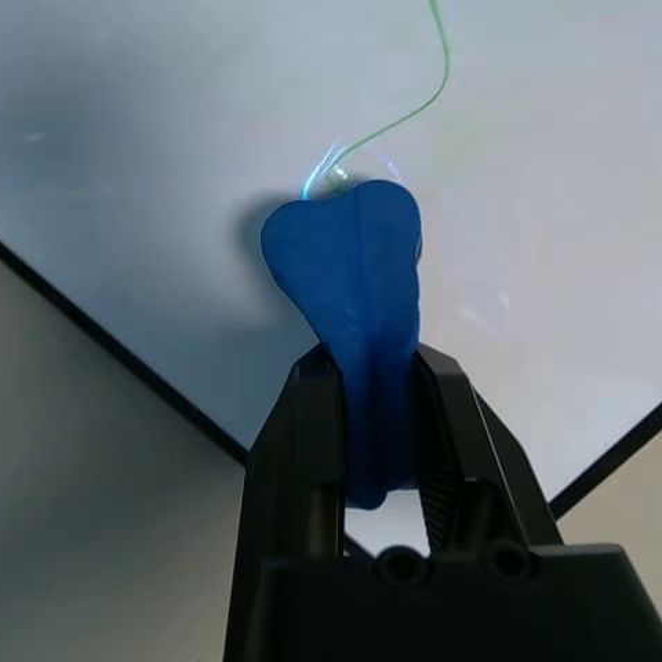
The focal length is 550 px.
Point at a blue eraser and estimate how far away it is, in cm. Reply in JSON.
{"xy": [341, 254], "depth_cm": 12.8}
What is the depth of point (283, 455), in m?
0.090
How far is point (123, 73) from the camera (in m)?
0.155
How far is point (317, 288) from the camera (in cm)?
12.5
